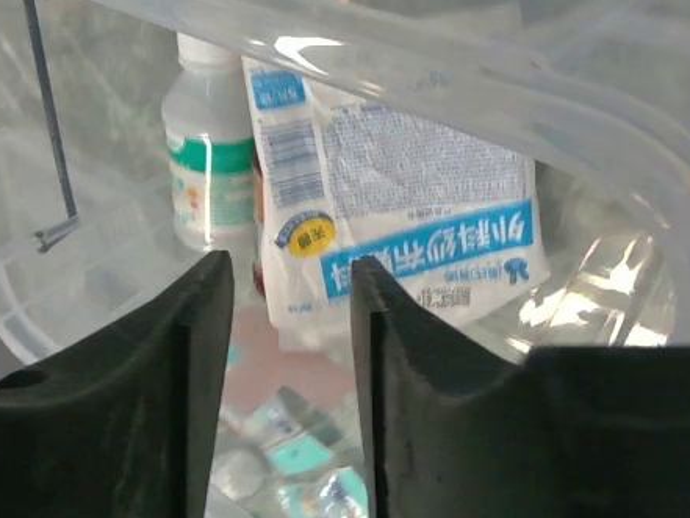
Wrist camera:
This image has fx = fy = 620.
What's the sideways direction that gets the gripper in line with the white bottle at pixel x=207, y=155? Left.
Is the blue-and-white packet at pixel x=413, y=227 positioned on the right or on the left of the white bottle at pixel x=207, y=155, as seen in the image? Right.
Does a forward move of 2 cm leave the gripper's fingertips short of the blue-and-white packet at pixel x=413, y=227? (Y/N) Y.
